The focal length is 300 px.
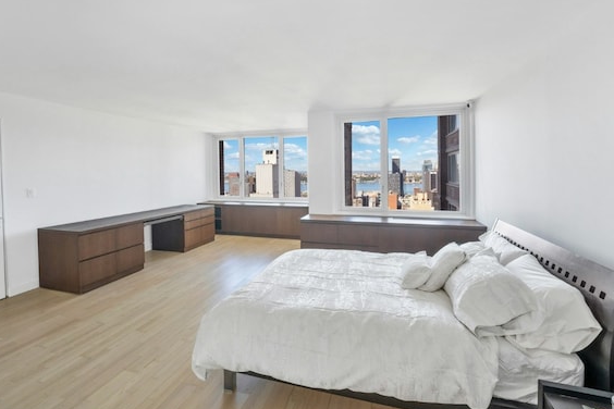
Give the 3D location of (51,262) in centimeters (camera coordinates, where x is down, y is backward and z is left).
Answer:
(76, -390, 332)

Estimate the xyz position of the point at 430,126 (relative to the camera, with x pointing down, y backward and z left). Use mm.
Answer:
(-1255, -4927, -1985)

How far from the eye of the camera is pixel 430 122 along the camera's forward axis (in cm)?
493

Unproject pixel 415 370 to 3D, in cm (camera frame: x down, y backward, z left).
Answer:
(90, -167, -58)

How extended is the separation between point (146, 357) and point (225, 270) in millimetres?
2278

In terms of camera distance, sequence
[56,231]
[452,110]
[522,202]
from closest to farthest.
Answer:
[522,202]
[56,231]
[452,110]

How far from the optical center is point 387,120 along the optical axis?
5.06m

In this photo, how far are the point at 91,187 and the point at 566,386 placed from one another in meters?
5.72

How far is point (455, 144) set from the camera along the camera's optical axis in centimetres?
488

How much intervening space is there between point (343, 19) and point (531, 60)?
190 centimetres

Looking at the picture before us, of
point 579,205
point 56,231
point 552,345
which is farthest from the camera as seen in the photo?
point 56,231

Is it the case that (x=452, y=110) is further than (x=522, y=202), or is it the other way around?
(x=452, y=110)

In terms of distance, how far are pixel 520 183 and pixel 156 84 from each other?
13.0 feet

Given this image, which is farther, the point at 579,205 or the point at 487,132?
the point at 487,132

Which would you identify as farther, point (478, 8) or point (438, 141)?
point (438, 141)

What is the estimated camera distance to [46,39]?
223 centimetres

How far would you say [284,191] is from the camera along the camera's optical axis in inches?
295

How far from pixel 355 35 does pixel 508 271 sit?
1.92 metres

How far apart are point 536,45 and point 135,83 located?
3855mm

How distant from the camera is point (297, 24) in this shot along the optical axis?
2079 mm

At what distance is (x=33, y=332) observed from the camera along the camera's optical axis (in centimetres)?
286

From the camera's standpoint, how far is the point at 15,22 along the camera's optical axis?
1.98 m

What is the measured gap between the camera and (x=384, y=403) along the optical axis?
1846 millimetres
